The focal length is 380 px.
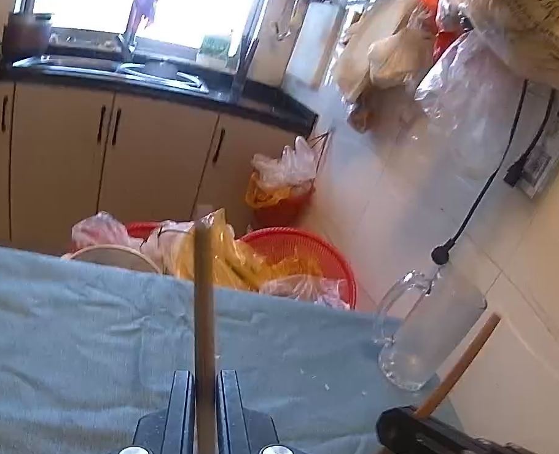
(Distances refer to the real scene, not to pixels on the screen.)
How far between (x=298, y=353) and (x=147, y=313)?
18.4 cm

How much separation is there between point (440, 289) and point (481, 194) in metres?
0.30

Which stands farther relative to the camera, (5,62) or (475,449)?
(5,62)

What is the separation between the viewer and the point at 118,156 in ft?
4.13

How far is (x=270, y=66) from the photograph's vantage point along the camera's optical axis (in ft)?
5.63

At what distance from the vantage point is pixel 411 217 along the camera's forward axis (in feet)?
2.65

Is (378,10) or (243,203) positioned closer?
(378,10)

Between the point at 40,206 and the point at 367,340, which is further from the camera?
the point at 40,206

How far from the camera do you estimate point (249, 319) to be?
1.473 ft

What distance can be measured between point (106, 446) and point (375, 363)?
354 millimetres

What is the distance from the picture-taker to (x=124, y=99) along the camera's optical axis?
3.825 ft

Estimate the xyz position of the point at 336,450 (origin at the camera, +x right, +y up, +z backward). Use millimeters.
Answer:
(67, -218, -327)

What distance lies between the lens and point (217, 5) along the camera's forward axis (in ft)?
5.35

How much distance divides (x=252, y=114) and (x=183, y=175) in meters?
0.34

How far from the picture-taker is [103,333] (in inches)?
13.35

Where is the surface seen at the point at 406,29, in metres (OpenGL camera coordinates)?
(0.318, 0.471, -0.777)

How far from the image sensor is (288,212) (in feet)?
4.21
